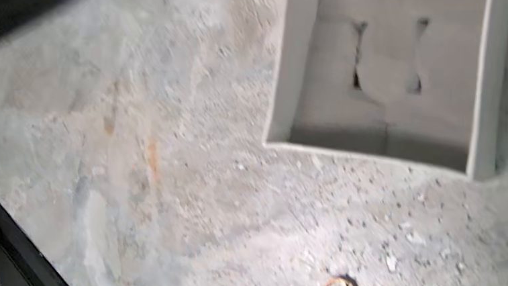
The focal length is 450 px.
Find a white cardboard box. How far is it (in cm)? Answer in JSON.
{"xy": [398, 9], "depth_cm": 17.4}
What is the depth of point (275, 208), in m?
0.198
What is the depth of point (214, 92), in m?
0.222
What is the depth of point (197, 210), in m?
0.222
